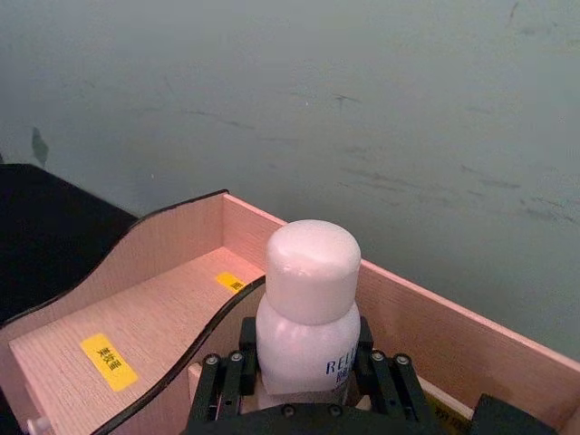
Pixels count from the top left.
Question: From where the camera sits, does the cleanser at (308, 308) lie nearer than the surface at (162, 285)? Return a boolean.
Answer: True

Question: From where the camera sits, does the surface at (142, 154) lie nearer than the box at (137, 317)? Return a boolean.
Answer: False

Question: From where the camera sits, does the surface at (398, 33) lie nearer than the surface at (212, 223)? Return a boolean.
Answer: True

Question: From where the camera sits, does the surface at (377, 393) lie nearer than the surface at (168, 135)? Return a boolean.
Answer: True

